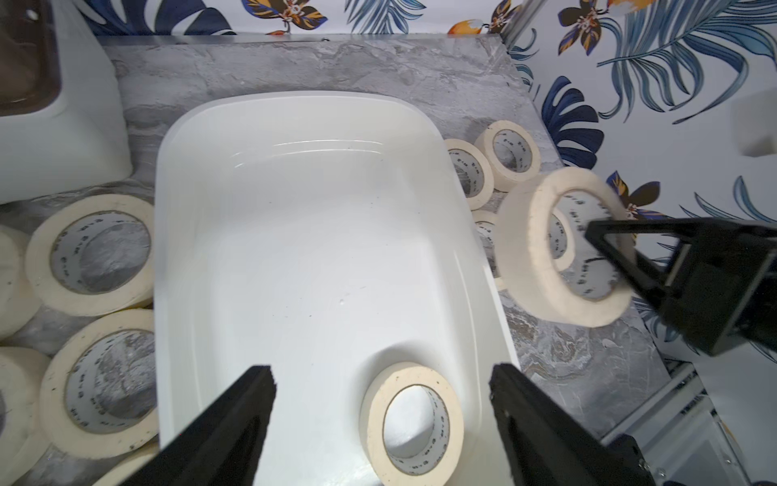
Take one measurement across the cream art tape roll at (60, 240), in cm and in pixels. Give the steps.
True size ≈ 11.3 cm
Opposite edges: (89, 197), (89, 315)
Apparent size = 315 - 197 = 118 px
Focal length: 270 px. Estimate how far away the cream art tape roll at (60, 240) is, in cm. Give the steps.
Distance from the camera = focal length × true size / apparent size = 270 × 11.3 / 118 = 25.9 cm
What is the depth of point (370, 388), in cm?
31.8
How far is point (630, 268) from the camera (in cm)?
23.2
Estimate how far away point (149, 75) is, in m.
0.374
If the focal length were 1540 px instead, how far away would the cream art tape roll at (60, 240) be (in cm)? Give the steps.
Distance from the camera = focal length × true size / apparent size = 1540 × 11.3 / 118 = 147.5 cm
